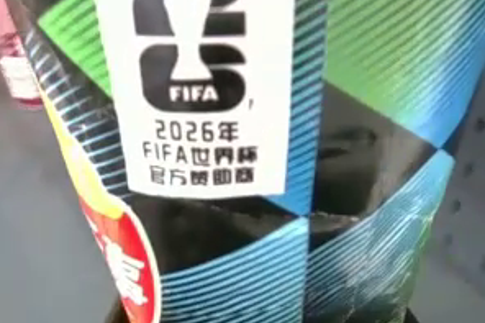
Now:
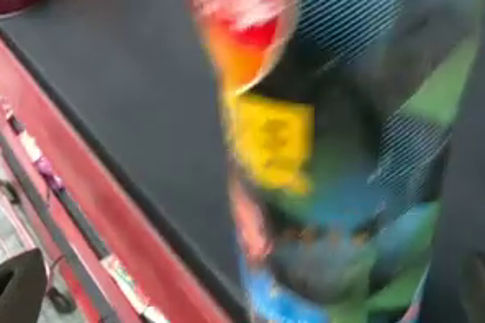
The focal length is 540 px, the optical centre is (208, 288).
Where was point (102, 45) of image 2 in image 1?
out of view
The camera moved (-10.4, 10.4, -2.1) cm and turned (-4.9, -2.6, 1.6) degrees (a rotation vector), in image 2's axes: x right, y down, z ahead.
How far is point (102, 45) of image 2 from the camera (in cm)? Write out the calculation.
In image 1: out of view, so can't triangulate
Depth by eye ≈ 42.2 cm
